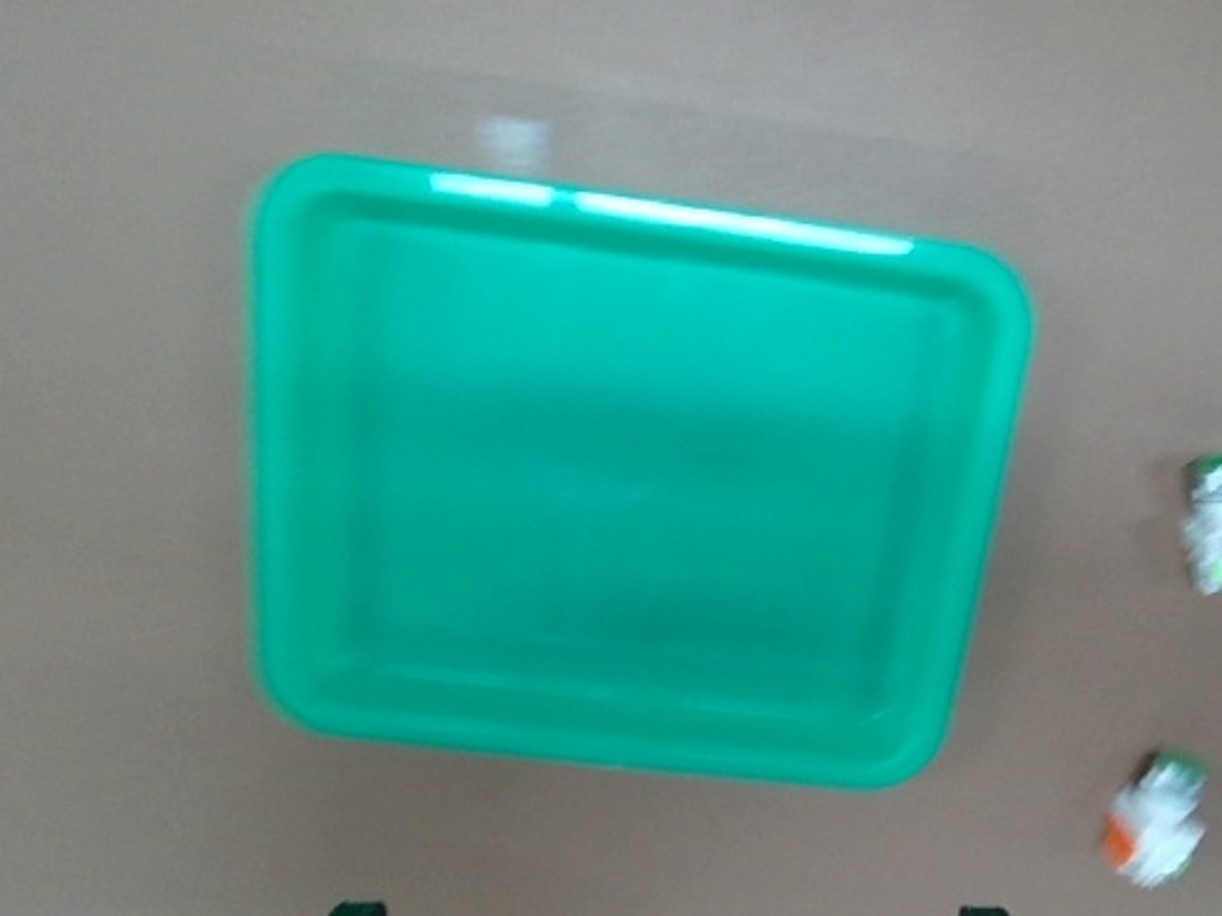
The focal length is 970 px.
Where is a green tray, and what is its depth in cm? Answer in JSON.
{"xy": [625, 476], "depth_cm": 46.2}
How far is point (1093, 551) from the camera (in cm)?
48.6
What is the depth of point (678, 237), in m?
0.413
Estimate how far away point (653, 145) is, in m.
0.415
